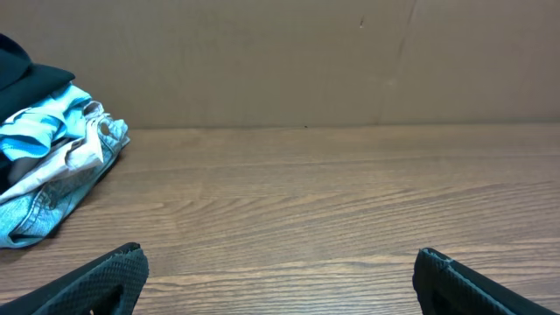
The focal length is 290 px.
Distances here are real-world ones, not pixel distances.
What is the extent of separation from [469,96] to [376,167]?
0.38m

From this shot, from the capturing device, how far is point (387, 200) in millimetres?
417

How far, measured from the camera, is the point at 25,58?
32.5 centimetres

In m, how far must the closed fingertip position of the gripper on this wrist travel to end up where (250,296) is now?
0.20

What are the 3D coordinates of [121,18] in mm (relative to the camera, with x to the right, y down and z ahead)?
(-265, -232, 467)

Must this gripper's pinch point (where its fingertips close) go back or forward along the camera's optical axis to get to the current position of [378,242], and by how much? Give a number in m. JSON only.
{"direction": "forward", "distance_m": 0.246}

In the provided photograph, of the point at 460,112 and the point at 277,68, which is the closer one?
the point at 277,68

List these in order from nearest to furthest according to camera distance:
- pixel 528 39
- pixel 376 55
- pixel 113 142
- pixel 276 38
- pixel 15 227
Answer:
pixel 15 227, pixel 113 142, pixel 276 38, pixel 376 55, pixel 528 39

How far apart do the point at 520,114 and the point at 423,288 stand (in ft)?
2.91

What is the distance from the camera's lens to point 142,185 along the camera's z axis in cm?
41.8

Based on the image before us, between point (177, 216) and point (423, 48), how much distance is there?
57.2cm

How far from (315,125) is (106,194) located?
0.43 m

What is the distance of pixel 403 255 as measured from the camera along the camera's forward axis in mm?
327

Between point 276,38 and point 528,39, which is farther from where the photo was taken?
point 528,39

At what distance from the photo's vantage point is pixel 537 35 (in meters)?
0.62

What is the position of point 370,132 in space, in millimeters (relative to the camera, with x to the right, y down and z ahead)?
(200, -58, 636)

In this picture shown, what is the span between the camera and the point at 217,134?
1.925 ft

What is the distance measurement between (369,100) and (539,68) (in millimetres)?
425

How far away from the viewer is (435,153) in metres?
0.56

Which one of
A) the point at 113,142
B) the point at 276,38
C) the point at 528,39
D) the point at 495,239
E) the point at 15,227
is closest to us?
the point at 15,227

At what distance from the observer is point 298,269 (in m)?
0.30

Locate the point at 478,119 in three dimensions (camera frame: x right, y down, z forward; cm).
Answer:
(50.8, -10.0, 72.5)

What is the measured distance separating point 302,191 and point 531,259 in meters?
0.29

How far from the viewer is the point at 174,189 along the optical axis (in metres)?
0.41

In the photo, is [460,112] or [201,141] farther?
[460,112]

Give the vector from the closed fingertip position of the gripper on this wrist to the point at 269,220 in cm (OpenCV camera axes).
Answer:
(-1.3, 4.6, 27.3)

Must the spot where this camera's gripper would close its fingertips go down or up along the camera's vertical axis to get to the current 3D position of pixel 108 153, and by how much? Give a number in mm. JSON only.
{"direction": "up", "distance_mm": 41}
